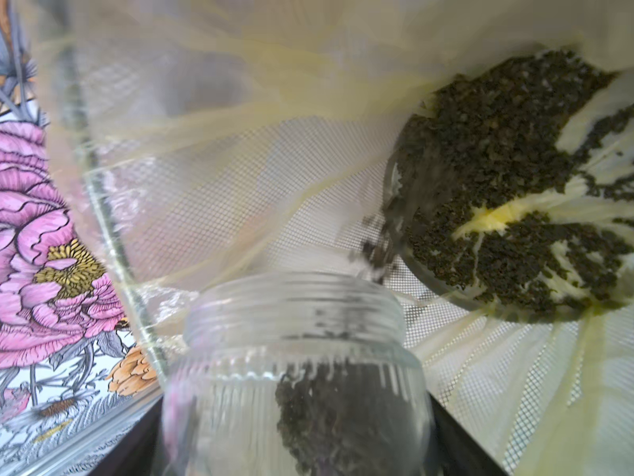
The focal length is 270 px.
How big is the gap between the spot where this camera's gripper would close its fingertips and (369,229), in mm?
228

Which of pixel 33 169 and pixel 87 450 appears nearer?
pixel 33 169

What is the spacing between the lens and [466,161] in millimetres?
255

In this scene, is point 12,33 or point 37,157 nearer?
point 12,33

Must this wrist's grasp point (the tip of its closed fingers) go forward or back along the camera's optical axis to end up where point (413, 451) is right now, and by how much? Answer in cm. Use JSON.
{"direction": "back", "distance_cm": 2.3}

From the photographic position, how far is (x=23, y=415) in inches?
15.09

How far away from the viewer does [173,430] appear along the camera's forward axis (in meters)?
0.064

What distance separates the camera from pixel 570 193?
0.721 feet

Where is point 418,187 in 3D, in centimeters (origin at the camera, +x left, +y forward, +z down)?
(-10.5, 29.0, -4.9)

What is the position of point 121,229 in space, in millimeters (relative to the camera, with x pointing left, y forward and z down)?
(113, 145, -5)

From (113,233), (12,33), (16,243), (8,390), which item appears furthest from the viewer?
(8,390)

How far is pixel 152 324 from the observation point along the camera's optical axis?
16.6 centimetres

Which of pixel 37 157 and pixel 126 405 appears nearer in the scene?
pixel 37 157

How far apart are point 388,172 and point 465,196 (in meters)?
0.078

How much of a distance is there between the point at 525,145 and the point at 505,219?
0.058 meters

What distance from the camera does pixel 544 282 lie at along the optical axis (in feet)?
0.775

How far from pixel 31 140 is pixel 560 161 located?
440 mm

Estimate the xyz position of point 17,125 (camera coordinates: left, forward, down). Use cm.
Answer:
(25.7, 21.3, -9.0)

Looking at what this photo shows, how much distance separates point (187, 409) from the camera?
6.4 centimetres

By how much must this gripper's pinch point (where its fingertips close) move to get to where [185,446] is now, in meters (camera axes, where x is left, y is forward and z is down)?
(0.026, -0.032, -0.007)

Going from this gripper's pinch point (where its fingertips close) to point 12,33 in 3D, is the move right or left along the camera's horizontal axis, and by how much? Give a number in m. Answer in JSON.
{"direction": "left", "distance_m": 0.217}

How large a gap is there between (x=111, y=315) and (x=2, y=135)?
0.286 m

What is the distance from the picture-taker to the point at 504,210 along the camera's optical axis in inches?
9.76

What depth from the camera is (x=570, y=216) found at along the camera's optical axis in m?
0.223

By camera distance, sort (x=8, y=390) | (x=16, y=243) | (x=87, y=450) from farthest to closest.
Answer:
(x=87, y=450) > (x=8, y=390) > (x=16, y=243)

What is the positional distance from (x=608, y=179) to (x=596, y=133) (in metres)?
0.031

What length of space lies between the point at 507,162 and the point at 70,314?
543mm
